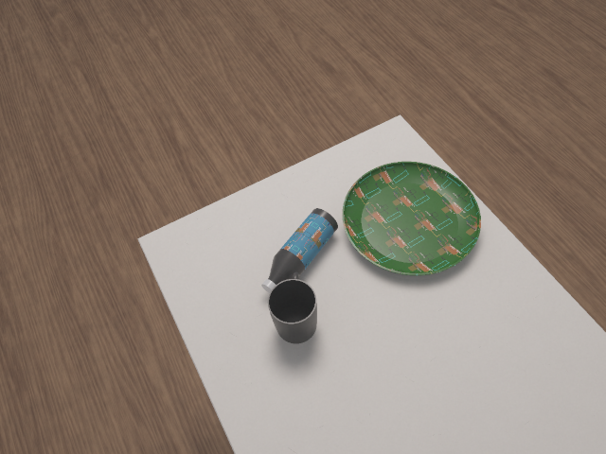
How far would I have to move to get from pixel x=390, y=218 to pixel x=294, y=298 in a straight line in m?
0.27 metres
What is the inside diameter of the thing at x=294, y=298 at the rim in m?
0.08 metres
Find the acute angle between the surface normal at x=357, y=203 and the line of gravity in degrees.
24°
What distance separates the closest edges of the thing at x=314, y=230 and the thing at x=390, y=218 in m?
0.01 metres
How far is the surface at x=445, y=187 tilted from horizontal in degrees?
24°
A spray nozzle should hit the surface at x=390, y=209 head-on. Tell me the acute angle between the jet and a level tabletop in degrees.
90°
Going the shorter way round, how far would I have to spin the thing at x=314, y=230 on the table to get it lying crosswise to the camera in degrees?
54°
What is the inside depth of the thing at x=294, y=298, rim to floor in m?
0.10 metres
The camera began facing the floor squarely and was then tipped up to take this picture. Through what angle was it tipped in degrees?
33°
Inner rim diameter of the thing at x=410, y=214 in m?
0.27 metres
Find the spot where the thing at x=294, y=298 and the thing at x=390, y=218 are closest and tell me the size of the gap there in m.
0.13 metres
